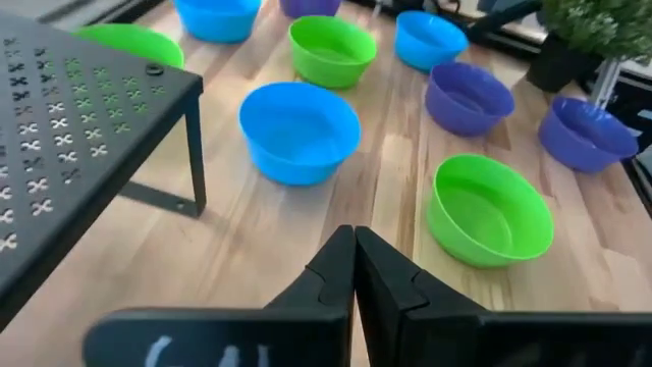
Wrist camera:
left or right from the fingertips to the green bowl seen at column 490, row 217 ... right
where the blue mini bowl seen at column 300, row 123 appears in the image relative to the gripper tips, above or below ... above
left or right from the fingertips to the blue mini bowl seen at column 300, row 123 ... left
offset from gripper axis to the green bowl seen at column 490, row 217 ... right: 17 cm, down: 10 cm
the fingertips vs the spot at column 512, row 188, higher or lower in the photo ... lower
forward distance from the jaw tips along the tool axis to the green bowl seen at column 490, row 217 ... 24 cm
